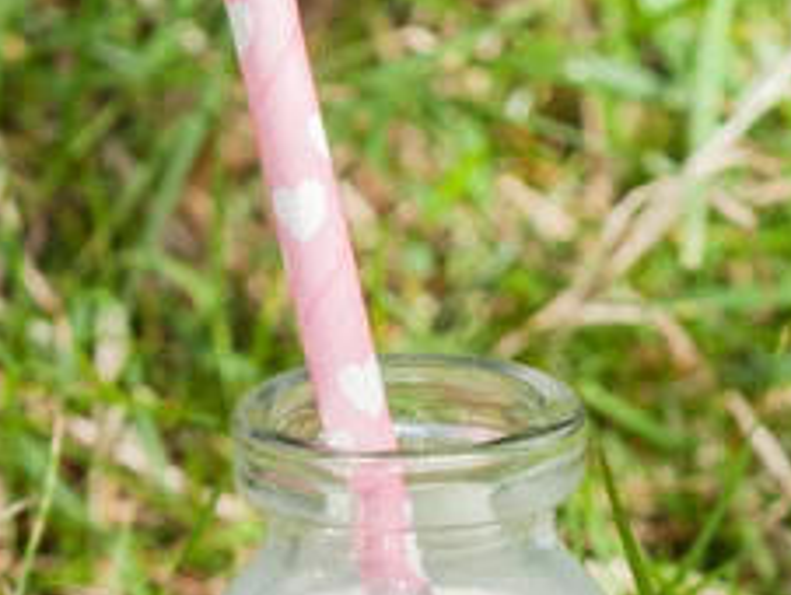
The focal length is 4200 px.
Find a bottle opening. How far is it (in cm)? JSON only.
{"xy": [435, 442], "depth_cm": 48.2}
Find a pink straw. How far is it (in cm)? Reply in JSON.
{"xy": [320, 274], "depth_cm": 46.9}
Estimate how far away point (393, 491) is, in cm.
45.6
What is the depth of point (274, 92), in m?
0.47
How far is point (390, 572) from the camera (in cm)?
46.2
